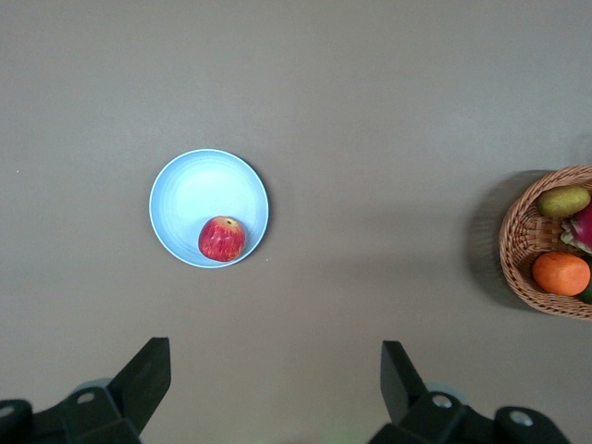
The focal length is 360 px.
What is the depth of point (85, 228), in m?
0.622
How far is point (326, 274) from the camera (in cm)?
63.5
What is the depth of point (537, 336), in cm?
65.3
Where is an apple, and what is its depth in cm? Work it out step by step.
Position in the image: (220, 242)
Edges: (200, 231), (243, 245)
Apparent span = sqrt((243 - 200)^2 + (245 - 231)^2) = 45 px
True span: about 7.1 cm
Depth = focal length * true span / apparent span = 360 * 7.1 / 45 = 56.8 cm
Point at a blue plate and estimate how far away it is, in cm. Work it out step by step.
Position in the image: (204, 184)
Edges: (149, 208), (268, 208)
Apparent span = 268 - 149 = 119 px
True span: about 19.7 cm
Depth = focal length * true span / apparent span = 360 * 19.7 / 119 = 59.6 cm
